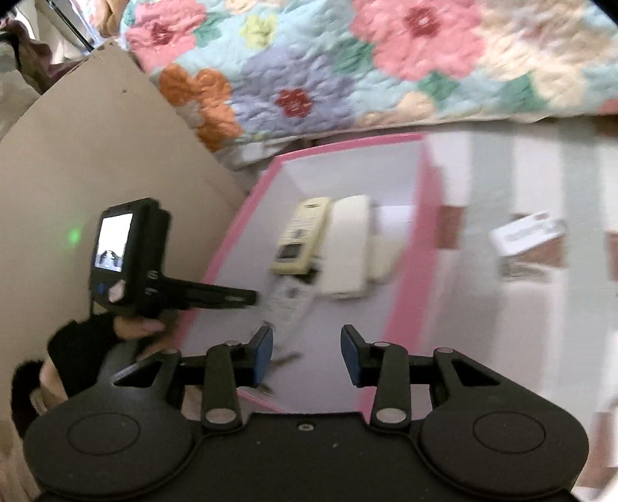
Relative to the camera, is the floral quilt at pixel column 347, row 69 nearer than the box at pixel column 409, row 270? (yes/no)
Answer: No.
Tell me if the small white packet at pixel column 525, row 235 is nearer to the camera than 400 mm. (yes/no)
Answer: Yes.
How far apart, point to point, are the box at pixel column 409, row 270 and the face-down remote at pixel column 347, row 247, in mm? Leave out the unit.
Answer: 124
Depth reading at the cream remote at pixel column 301, row 235, in mm? Leave out the unit.
Answer: 372
What's the depth of the face-down remote at pixel column 347, row 247 in this frame, in mm? Leave out the unit.
Answer: 323
distance the spot at column 324, row 226 and the cream remote at pixel column 301, row 235
Report lengths in mm. Leave out the unit.
Answer: 32
If I'm looking through this camera, how far away is the spot at column 316, row 409, in mm? Leave out the unit.
Answer: 264
Find which of the spot at column 324, row 226 and the spot at column 461, row 263 lies farther from the camera.
Answer: spot at column 324, row 226
